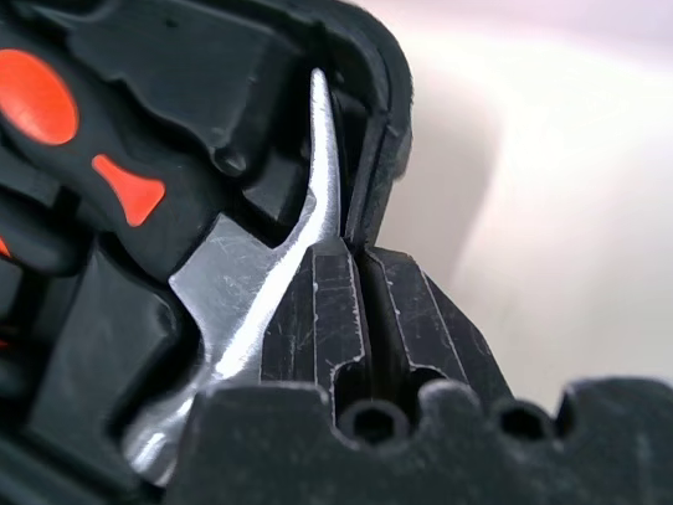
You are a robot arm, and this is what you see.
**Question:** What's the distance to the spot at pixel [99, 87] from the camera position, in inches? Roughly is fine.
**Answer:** 5 inches

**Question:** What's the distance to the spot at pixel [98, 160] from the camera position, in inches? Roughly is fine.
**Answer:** 5 inches

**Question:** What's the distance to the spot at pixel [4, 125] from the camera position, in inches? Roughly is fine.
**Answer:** 5 inches

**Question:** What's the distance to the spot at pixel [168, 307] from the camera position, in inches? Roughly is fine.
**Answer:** 5 inches

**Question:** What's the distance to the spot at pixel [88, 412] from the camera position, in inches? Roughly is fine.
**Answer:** 5 inches

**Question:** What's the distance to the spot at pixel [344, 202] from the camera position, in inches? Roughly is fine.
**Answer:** 5 inches

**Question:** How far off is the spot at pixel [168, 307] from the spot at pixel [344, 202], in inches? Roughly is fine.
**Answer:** 2 inches

